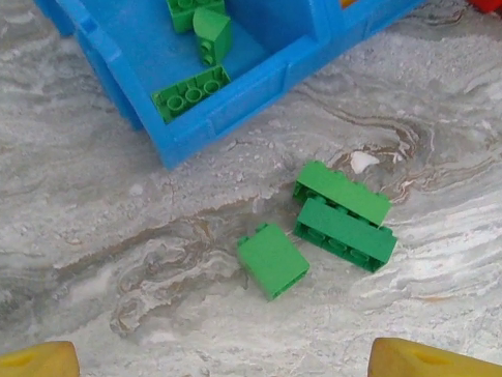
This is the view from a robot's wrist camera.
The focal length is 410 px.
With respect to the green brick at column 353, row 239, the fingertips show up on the left side of the frame.
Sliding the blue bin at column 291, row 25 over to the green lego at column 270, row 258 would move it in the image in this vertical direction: down.
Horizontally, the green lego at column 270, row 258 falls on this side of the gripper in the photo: right
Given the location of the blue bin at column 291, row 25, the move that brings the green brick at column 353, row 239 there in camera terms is 3.3 cm to the left, 15.9 cm up and 4.1 cm forward.
